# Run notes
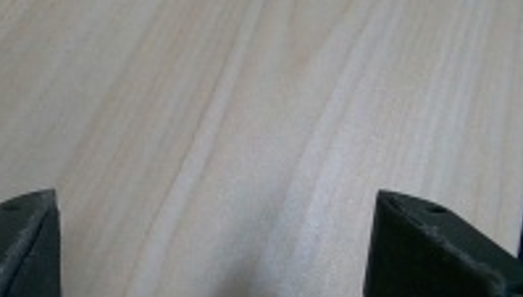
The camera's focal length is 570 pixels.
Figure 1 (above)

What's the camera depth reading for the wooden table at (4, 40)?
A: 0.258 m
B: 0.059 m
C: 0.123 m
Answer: C
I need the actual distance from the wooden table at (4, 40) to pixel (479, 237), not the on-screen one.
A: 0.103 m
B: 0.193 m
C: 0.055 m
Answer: A
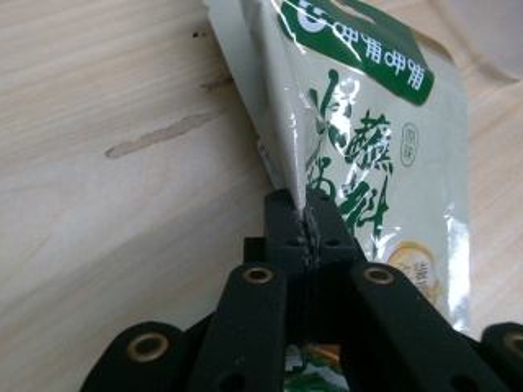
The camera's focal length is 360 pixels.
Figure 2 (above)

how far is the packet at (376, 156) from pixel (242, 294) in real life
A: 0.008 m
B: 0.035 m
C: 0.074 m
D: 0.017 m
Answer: C
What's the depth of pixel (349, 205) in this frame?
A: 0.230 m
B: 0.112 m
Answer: B
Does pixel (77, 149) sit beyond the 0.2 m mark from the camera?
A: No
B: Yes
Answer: A
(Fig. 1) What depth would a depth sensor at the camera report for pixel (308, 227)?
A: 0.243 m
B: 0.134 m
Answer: B
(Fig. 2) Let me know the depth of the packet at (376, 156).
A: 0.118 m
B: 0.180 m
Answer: A
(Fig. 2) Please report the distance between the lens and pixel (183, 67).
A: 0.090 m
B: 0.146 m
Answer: B
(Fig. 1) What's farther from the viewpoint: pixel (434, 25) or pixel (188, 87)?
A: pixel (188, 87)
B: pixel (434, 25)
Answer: B
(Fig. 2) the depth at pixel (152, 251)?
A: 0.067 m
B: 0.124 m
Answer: B
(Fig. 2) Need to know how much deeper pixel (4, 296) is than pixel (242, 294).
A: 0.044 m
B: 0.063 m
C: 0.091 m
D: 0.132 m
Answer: A
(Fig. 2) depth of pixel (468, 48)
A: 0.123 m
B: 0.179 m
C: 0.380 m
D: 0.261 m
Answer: B
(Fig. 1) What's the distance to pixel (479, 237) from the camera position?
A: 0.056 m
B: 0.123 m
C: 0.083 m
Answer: C
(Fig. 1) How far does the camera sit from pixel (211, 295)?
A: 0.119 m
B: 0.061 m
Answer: A
